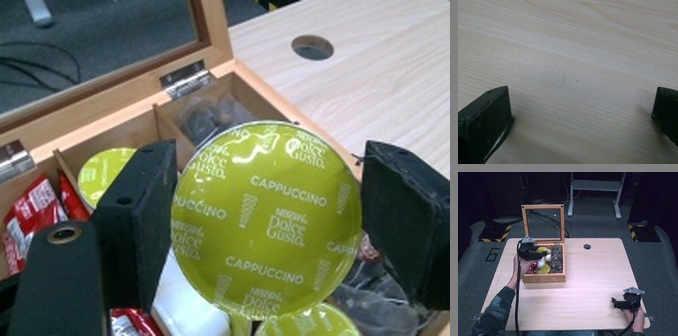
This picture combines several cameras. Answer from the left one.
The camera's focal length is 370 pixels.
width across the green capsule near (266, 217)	4.6 cm
